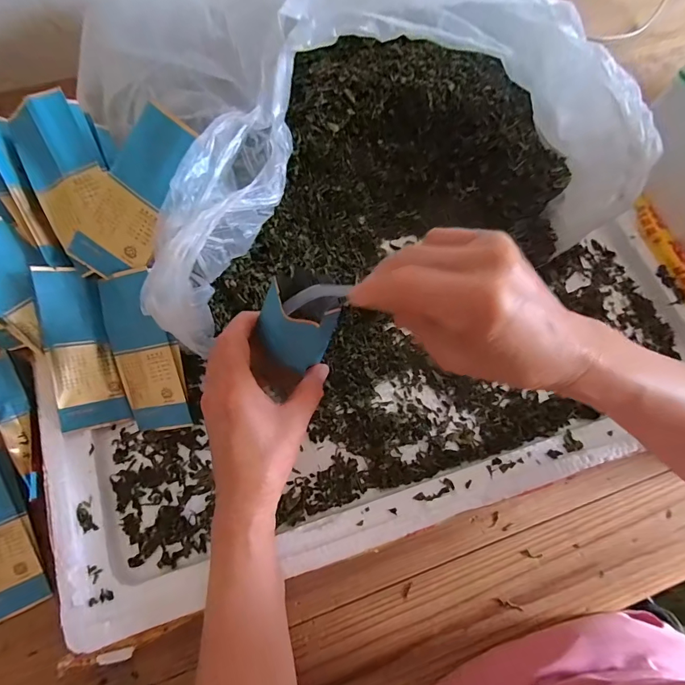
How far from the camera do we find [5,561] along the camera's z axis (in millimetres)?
283

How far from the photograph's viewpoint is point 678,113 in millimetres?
375

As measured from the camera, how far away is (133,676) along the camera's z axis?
0.28 m

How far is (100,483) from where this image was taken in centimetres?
29.8

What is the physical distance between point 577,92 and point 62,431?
18.44 inches

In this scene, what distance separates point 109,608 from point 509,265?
1.103ft

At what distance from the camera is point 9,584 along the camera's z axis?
0.923 feet

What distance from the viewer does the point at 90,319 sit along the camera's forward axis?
311 millimetres

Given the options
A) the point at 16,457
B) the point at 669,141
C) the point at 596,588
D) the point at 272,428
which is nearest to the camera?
the point at 272,428

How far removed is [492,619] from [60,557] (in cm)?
33.9

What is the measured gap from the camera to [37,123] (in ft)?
0.97

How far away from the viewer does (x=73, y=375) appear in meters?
0.30

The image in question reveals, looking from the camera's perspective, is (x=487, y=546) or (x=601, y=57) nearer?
(x=601, y=57)

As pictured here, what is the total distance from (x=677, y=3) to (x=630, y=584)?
0.79m

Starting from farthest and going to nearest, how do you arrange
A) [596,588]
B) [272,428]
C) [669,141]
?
[669,141] > [596,588] > [272,428]

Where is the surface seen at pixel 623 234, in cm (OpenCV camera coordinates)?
(29.0, -11.0, 41.6)

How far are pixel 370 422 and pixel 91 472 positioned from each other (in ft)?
0.74

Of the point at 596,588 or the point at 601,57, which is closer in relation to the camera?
the point at 601,57

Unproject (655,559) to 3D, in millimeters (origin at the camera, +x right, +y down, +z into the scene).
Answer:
(281, 196, 344)

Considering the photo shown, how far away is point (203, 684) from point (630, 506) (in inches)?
14.99

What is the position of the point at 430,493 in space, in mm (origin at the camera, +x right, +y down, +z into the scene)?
(70, 122, 303)

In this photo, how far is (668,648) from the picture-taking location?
0.29 meters
